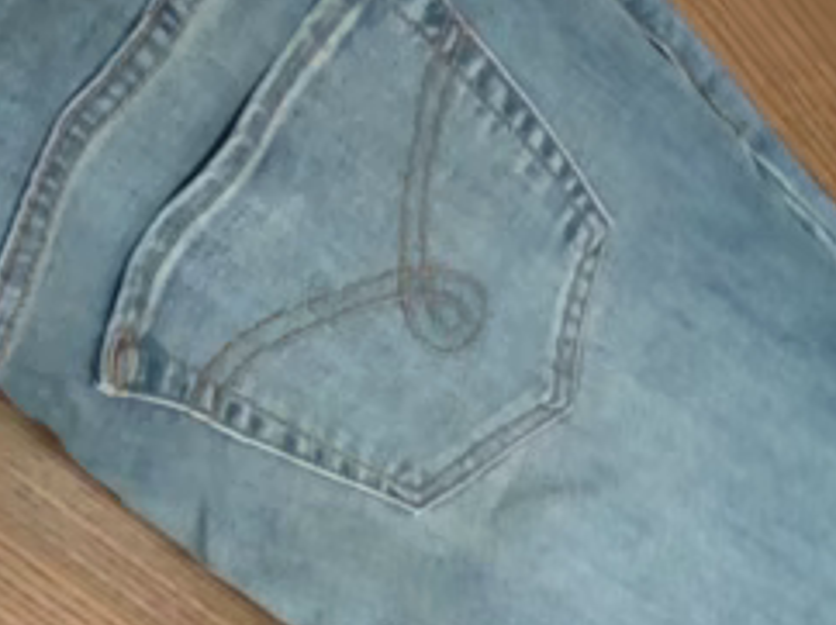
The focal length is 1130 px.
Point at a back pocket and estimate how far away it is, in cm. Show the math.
Pixel: (361, 274)
Endpoints: (263, 446), (524, 94)
Size in the image = sqrt((524 - 263)^2 + (446 - 94)^2) = 438 px
Actual size: about 13.5 cm
Depth = focal length * actual size / size in the image = 1130 * 13.5 / 438 = 34.8 cm
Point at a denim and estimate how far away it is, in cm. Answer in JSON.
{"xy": [260, 122], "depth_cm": 31.6}
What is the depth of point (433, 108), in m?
0.34
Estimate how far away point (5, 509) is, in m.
0.31
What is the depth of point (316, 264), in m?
0.33
